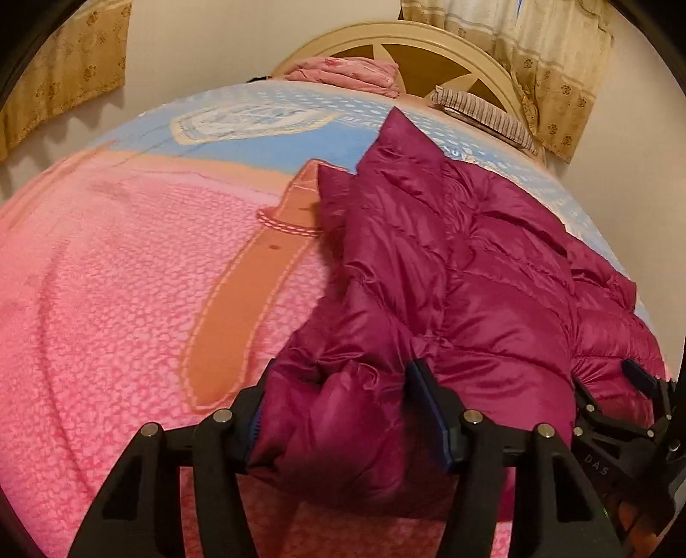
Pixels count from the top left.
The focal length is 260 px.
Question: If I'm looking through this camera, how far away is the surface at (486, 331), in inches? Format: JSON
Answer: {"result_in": 5}

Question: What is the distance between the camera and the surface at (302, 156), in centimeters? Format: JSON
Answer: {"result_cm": 30}

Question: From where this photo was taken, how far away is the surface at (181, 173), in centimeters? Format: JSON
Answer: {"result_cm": 23}

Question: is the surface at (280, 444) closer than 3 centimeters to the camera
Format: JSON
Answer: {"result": false}

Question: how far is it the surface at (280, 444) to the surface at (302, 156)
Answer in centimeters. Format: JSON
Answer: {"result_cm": 32}

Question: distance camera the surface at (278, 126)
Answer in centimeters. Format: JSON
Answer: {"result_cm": 37}

